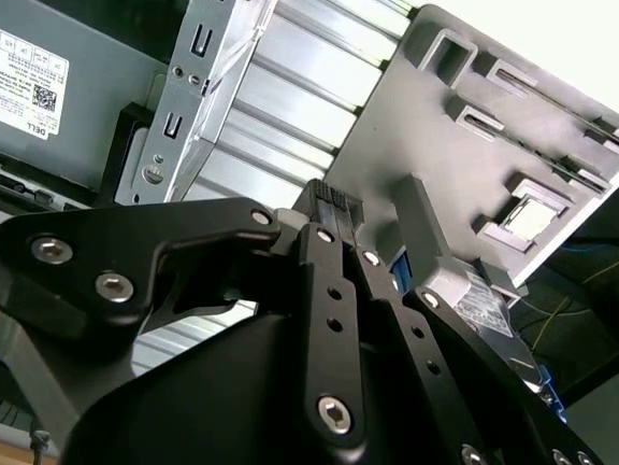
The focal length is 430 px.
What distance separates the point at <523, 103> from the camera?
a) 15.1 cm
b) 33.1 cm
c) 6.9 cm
b) 33.1 cm
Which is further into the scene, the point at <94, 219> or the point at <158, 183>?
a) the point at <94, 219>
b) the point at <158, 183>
b) the point at <158, 183>
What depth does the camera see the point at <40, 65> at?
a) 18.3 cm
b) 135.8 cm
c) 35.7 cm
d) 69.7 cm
a) 18.3 cm
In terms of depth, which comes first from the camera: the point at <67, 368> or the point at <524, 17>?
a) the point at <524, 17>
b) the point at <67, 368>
b) the point at <67, 368>
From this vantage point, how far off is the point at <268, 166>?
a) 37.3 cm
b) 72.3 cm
a) 37.3 cm
